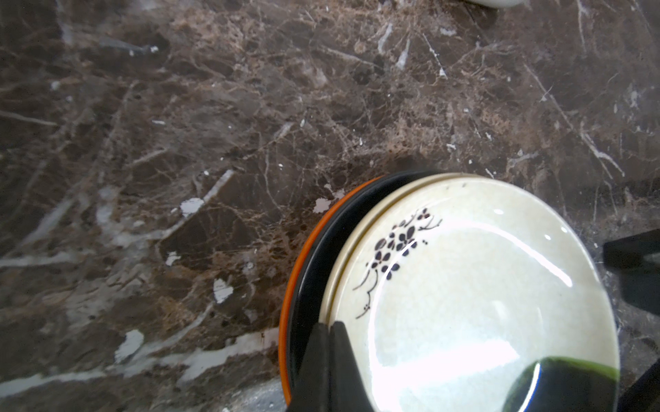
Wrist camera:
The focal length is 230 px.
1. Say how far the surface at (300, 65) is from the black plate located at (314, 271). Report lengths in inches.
4.2 inches.
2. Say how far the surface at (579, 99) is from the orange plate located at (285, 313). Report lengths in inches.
12.9 inches.
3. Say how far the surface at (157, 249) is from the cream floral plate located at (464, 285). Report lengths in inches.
6.2 inches.
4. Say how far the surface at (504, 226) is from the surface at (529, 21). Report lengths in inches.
7.9 inches.
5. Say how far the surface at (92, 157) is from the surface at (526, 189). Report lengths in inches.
11.0 inches.
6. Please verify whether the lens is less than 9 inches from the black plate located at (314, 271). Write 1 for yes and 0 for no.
1
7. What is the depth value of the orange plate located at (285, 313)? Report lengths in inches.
3.9 inches.
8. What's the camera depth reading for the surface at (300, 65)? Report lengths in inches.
5.2 inches.
